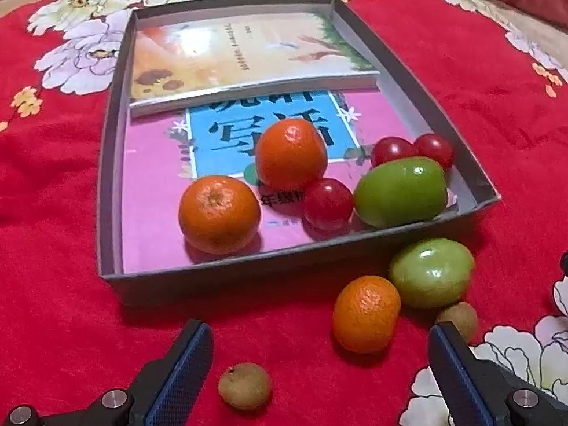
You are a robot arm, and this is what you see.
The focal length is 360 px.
Seen by the camera, which item is not farther left, the green fruit at (400, 192) or the small brown fruit at (245, 382)?
the green fruit
With the photo rotated by one half turn, is the green fruit at (400, 192) to the left or right of the small brown fruit at (245, 382)?
left
